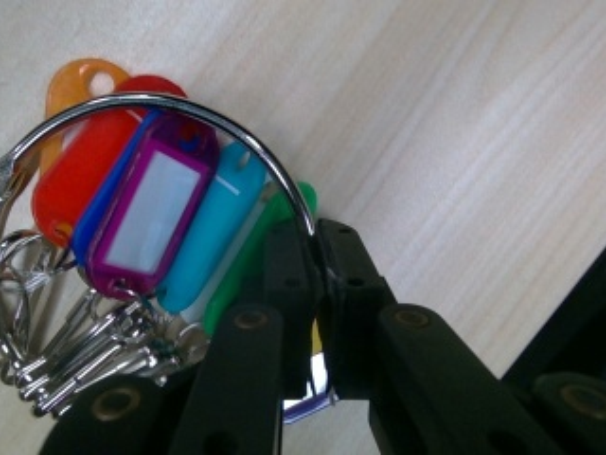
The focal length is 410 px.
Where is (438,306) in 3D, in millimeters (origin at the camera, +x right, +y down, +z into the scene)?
(44, 26, 138)

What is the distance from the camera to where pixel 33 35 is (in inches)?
3.58

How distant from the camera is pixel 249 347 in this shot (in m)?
0.063

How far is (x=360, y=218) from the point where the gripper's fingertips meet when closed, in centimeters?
2.2

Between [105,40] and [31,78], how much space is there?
20 millimetres

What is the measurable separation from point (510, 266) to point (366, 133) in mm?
68

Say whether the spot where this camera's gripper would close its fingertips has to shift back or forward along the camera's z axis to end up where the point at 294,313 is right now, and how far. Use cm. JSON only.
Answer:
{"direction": "back", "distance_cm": 3.7}

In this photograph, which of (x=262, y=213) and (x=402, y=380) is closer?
(x=402, y=380)

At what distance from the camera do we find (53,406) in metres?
0.091

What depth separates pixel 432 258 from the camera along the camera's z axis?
13.3 centimetres

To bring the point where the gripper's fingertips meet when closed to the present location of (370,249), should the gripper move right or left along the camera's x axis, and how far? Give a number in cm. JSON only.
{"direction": "right", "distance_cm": 2.0}

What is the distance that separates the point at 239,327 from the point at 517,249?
0.358 feet

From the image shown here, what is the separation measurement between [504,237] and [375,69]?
69mm

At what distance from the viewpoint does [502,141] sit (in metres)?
0.130

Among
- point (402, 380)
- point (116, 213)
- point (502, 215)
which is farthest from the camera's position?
point (502, 215)

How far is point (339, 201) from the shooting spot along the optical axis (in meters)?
0.121

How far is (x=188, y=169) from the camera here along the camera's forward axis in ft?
0.300

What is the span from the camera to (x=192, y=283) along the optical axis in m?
0.089

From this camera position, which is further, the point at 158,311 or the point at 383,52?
the point at 383,52

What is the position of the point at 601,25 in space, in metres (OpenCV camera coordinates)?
(0.088, -0.060, 0.129)

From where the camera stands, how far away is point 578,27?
12.7 cm

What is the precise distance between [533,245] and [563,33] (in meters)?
0.065

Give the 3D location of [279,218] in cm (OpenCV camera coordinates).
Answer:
(-0.6, -0.2, 9.5)

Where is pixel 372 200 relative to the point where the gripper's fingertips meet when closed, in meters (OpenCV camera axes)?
(0.020, -0.016, 0.009)

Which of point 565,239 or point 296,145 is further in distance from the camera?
point 565,239

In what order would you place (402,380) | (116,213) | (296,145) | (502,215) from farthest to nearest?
(502,215), (296,145), (116,213), (402,380)

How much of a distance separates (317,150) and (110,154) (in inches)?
2.13
